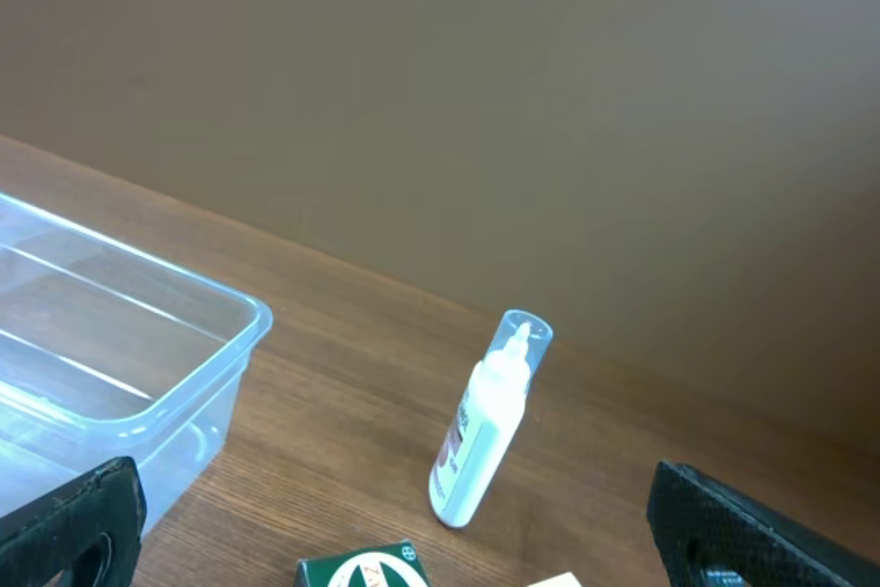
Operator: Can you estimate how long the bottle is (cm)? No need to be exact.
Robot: Maybe 14 cm.
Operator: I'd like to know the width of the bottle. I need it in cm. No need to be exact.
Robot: 4 cm or so.
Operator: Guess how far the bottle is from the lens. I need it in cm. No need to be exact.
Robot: The bottle sits about 30 cm away.
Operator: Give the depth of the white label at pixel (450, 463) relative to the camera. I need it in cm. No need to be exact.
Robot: Looks like 32 cm.
